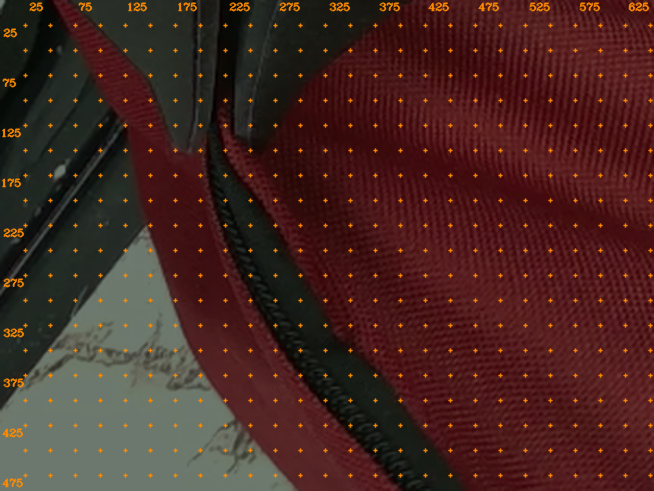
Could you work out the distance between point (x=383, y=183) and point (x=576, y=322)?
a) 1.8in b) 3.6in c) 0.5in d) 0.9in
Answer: a) 1.8in
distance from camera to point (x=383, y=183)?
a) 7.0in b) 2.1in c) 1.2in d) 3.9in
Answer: a) 7.0in
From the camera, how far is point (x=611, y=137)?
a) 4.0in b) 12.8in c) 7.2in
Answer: c) 7.2in
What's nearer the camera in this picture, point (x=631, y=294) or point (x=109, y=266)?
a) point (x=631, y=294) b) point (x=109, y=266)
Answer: a) point (x=631, y=294)
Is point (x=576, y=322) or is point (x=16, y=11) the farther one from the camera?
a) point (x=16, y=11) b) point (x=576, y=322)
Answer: a) point (x=16, y=11)
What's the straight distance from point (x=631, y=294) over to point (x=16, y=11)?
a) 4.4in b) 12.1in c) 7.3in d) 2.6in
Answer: c) 7.3in
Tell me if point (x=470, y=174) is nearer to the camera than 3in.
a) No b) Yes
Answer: a) No
